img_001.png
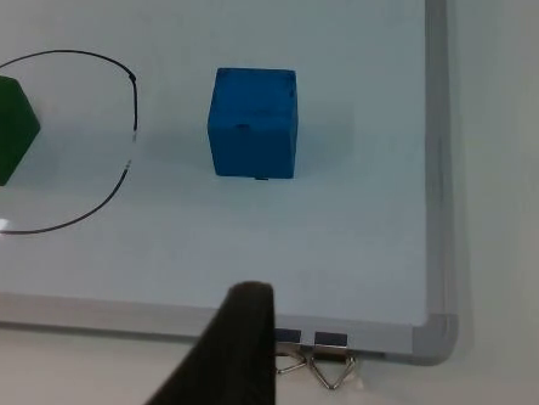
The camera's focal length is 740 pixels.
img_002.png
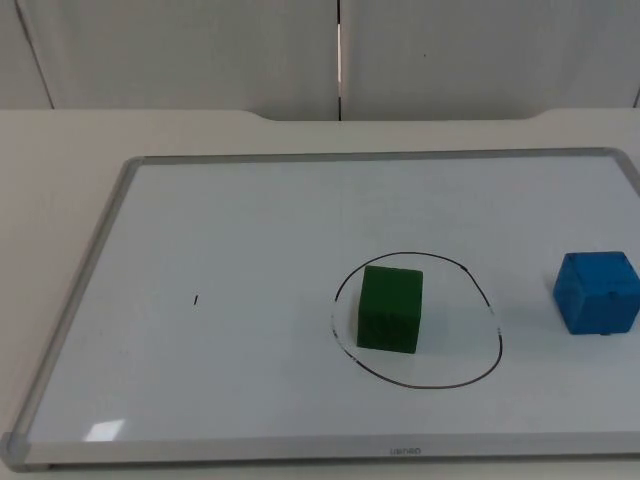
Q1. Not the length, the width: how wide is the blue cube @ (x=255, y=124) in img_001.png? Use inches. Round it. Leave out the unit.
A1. 2

